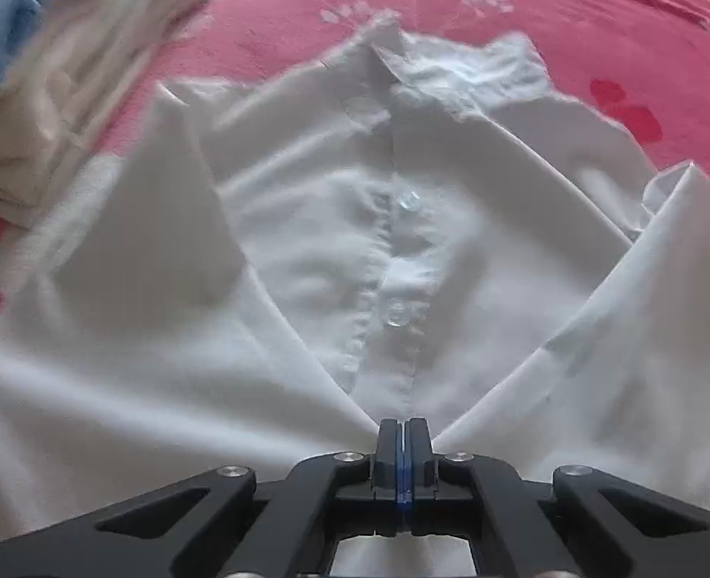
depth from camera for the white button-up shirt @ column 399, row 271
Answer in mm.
234 mm
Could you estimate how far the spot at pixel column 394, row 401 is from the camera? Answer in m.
0.195 m
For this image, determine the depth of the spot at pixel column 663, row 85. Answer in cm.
36.4 cm
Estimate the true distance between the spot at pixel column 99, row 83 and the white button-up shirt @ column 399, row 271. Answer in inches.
9.3 in
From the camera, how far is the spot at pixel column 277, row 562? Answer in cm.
6.2 cm
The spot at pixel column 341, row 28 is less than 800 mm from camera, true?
yes
